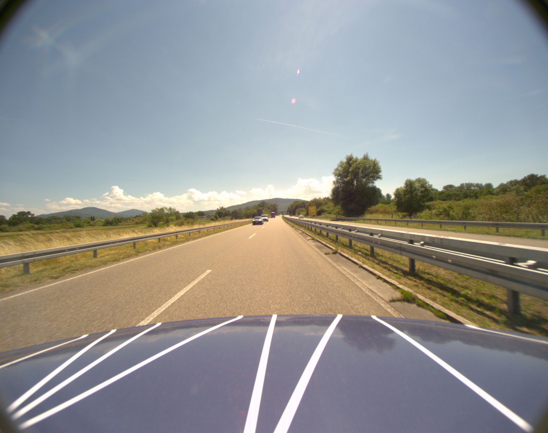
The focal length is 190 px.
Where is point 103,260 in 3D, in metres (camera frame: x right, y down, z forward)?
(-6.87, 1.66, 7.71)

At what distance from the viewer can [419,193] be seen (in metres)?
49.3

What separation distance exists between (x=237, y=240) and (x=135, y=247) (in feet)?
18.9

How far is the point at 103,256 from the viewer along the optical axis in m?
9.22

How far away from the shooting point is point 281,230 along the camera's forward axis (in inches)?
883

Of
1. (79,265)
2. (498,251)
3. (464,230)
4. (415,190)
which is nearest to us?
(79,265)

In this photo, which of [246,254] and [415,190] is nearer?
[246,254]

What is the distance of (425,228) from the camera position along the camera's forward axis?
671 inches

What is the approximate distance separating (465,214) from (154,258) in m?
34.4

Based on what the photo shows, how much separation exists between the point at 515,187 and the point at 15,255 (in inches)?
4979

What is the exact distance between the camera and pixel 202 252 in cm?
932

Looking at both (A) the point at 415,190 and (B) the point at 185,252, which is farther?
(A) the point at 415,190

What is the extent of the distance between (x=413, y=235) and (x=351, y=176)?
29381mm

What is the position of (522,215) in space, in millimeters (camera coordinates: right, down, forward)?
(22306, -286, 17331)

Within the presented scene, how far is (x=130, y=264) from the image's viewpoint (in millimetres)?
7283

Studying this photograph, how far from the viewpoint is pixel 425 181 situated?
49.3 m

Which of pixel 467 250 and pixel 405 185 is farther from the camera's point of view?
pixel 405 185

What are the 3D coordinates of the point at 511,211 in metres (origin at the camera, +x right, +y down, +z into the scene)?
(23.08, -0.73, 18.77)

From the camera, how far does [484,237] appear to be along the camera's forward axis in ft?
37.5

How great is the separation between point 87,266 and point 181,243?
19.1 feet

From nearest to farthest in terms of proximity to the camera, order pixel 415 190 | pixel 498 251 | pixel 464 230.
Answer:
pixel 498 251 < pixel 464 230 < pixel 415 190

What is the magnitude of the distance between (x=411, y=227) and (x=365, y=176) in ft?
82.2

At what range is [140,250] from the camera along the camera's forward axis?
31.7 ft
